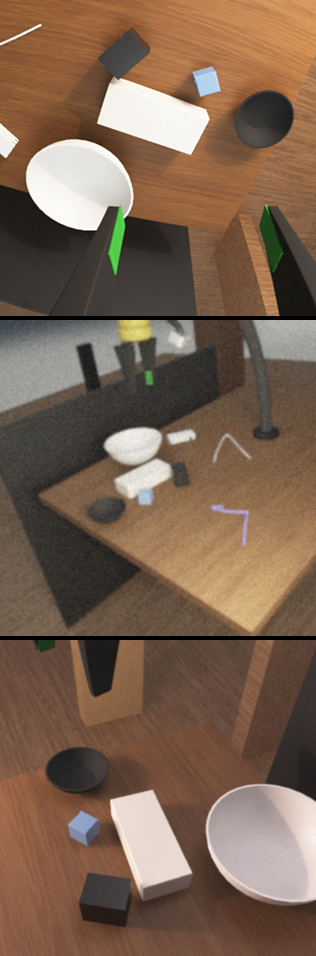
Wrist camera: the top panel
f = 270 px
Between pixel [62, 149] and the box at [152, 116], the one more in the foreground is the box at [152, 116].
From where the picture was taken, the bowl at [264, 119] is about 17.3 inches away.
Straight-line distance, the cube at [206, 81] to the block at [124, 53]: 5.0 inches.
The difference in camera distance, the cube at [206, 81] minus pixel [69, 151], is -3.9 inches.
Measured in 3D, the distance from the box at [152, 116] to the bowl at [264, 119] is 7.8 inches.
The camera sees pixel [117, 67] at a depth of 13.8 inches.
